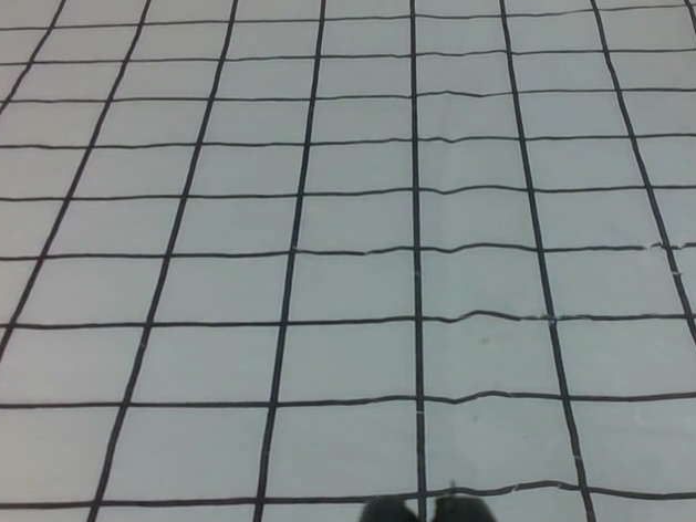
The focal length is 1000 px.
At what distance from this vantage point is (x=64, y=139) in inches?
16.66

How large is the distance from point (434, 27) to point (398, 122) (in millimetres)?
85

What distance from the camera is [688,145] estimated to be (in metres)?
0.397

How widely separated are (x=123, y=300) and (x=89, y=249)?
33 millimetres

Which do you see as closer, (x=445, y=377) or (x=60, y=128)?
(x=445, y=377)

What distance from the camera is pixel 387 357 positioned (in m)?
0.314

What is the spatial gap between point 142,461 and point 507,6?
31.2 centimetres

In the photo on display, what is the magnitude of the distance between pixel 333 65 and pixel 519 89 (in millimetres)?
85

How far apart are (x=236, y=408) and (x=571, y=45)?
10.12 inches

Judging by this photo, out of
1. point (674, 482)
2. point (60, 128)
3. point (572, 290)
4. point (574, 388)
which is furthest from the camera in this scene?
point (60, 128)

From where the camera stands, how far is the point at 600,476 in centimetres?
27.2

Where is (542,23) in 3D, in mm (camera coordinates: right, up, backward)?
(93, 113, -482)

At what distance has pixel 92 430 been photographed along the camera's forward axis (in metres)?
0.297

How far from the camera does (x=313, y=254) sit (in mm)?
357

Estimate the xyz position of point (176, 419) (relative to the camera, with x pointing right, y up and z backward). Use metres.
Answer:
(-0.051, -0.048, -0.299)

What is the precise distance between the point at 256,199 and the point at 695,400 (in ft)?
0.588

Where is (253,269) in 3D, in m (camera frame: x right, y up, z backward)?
(-0.033, -0.003, -0.352)

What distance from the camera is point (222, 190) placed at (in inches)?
15.34

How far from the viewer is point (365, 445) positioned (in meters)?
0.287

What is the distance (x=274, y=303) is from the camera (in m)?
0.338

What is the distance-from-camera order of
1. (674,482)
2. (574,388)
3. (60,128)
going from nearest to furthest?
(674,482) → (574,388) → (60,128)

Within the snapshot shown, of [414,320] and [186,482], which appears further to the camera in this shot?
[414,320]

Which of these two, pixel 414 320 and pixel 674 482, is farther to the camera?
pixel 414 320
